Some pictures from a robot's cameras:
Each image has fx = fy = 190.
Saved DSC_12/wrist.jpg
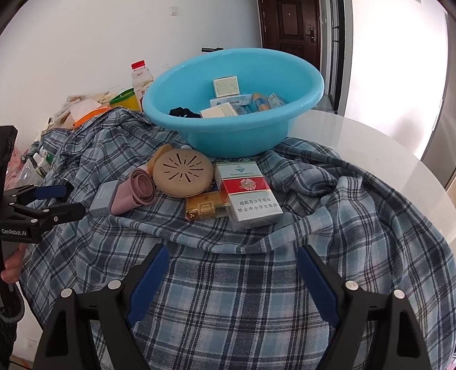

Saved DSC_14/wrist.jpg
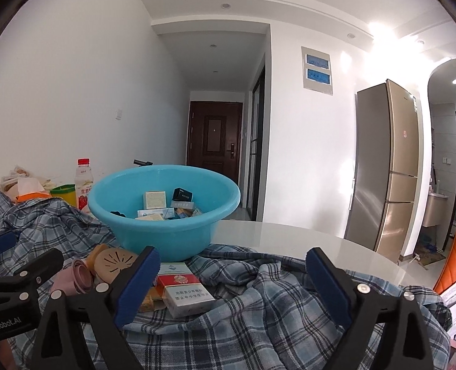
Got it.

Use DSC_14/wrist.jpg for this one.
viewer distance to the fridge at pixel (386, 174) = 1.158 meters
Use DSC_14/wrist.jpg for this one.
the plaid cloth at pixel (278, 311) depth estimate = 0.190 meters
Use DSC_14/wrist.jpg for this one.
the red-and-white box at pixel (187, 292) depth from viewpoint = 0.197 meters
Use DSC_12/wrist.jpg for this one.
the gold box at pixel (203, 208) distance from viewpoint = 0.225 meters
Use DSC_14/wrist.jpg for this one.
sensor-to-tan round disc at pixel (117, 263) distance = 0.217 meters
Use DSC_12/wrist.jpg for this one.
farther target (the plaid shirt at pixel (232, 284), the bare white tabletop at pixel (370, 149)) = the bare white tabletop
